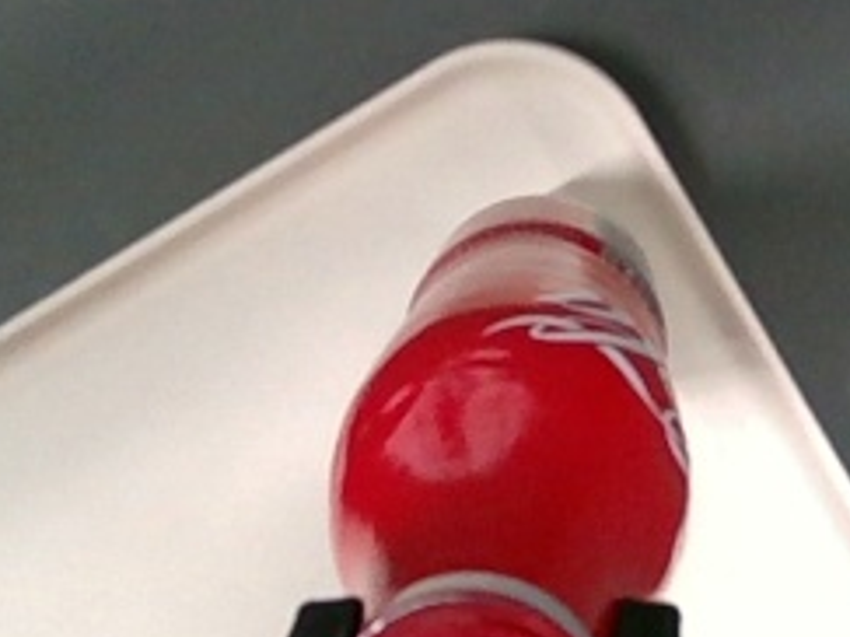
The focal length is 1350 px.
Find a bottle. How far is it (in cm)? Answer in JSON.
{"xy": [512, 449], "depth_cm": 16.2}
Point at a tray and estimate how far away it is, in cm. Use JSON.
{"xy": [36, 565], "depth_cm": 31.9}
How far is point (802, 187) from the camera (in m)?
0.303
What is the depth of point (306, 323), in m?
0.310
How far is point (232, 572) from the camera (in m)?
0.314
